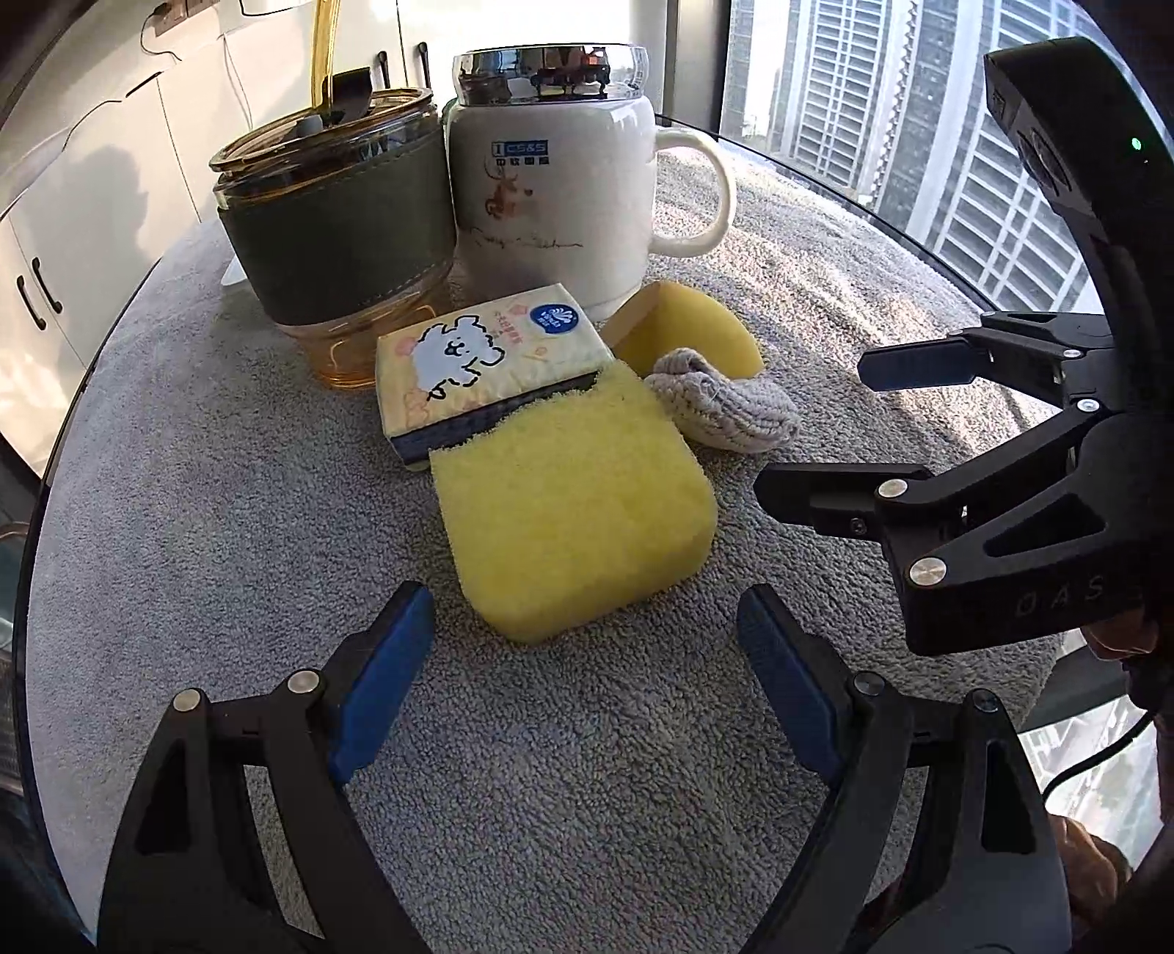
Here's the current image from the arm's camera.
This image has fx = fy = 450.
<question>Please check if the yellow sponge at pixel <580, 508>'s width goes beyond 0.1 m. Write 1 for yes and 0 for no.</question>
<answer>0</answer>
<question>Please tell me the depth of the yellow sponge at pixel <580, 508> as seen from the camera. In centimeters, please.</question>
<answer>Approx. 10.9 cm</answer>
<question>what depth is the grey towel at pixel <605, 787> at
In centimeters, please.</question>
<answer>Approx. 9.2 cm</answer>
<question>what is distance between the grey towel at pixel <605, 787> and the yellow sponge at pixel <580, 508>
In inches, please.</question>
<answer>Approx. 2.8 in</answer>
